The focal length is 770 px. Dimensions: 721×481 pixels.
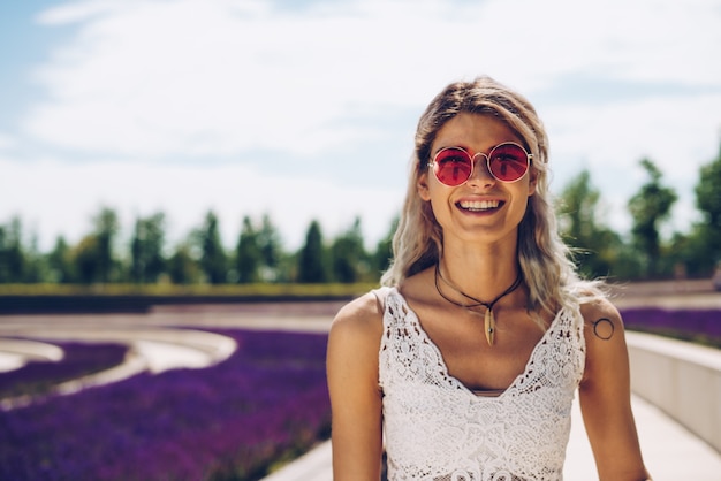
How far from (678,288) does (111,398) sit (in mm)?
23338

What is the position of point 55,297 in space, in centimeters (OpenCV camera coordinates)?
(-1561, 292, 3925)

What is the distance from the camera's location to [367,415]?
7.21ft

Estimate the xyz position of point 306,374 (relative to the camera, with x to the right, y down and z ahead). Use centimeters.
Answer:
(-75, 188, 1073)

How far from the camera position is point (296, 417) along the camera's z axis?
715cm

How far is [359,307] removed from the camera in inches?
87.7

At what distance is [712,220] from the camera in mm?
32125

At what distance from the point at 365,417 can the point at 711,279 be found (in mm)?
32346

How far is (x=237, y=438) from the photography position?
19.9 ft

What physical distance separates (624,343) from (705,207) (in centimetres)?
3229

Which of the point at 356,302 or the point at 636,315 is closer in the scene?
the point at 356,302

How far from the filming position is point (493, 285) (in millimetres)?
2402

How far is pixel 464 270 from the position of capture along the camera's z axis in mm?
2383

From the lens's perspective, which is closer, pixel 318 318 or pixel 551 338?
pixel 551 338

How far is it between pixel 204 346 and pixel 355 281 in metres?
33.3

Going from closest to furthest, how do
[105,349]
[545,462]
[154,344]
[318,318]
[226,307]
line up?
[545,462], [105,349], [154,344], [318,318], [226,307]

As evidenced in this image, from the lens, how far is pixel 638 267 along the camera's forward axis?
7338 cm

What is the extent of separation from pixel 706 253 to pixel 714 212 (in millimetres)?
16119

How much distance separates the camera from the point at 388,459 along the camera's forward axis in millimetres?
2305

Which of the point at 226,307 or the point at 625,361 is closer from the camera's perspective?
the point at 625,361

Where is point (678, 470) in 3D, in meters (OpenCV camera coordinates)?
(2.03, 1.46, 4.88)

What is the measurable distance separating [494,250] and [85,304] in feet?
129

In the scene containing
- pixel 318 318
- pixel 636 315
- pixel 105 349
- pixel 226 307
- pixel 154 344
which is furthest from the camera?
pixel 226 307
